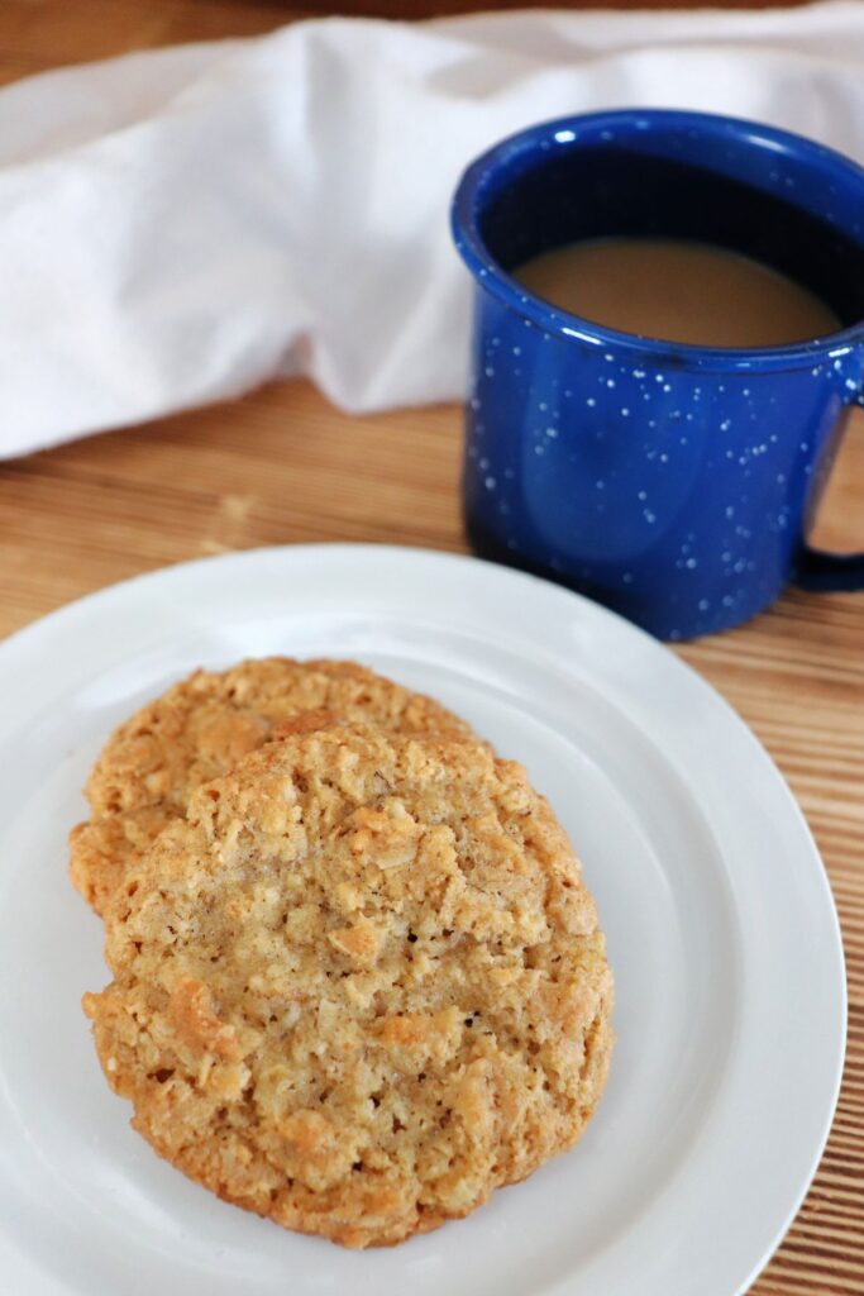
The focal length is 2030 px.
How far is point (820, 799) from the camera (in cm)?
43.0
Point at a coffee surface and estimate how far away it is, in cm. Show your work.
Pixel: (679, 292)
Endpoints: (516, 270), (838, 319)
Size in pixels = √((838 - 516)² + (319 - 270)²) = 326 px
Actual size ≈ 7.2 cm
Depth = focal length · actual size / size in pixels = 2030 · 7.2 / 326 = 44.8 cm
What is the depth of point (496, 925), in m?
0.364
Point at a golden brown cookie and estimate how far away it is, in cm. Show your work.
Pixel: (357, 982)
Endpoints: (139, 1130), (566, 843)
Size in pixels = √((566 - 139)² + (1130 - 843)²) = 514 px
Actual size ≈ 9.2 cm
Depth = focal length · actual size / size in pixels = 2030 · 9.2 / 514 = 36.3 cm
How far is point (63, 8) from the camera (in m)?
0.568
